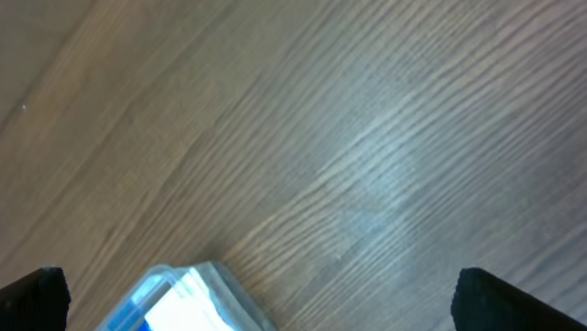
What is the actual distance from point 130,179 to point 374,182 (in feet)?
0.955

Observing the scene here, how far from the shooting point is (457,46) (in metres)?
0.361

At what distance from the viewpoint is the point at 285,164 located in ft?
1.362

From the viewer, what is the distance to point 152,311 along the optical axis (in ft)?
1.345

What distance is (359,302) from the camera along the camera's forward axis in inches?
15.33

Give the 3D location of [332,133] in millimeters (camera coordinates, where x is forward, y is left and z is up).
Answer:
(398, -37, 32)

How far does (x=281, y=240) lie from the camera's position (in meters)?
0.416

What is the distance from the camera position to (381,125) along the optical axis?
15.07 inches

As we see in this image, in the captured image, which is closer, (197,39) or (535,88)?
(535,88)

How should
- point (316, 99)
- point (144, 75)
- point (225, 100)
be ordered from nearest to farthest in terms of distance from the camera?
point (316, 99)
point (225, 100)
point (144, 75)

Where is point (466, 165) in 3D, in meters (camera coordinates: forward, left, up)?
(0.359, -0.146, 0.001)

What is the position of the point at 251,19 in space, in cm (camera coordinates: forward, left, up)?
(42.9, 4.6, 15.9)

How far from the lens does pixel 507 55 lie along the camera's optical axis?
34.9 cm

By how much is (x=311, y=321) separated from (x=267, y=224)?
10.2cm

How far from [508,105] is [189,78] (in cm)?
32.1

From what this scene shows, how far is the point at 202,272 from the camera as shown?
40.0 centimetres

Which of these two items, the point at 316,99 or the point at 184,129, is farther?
the point at 184,129

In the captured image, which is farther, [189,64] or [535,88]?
[189,64]

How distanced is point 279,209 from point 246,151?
2.75 inches

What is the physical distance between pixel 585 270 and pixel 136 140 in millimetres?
452

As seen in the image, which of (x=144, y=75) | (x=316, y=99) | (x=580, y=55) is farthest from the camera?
(x=144, y=75)

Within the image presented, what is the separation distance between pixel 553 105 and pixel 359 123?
6.06 inches

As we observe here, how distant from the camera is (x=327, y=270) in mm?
400
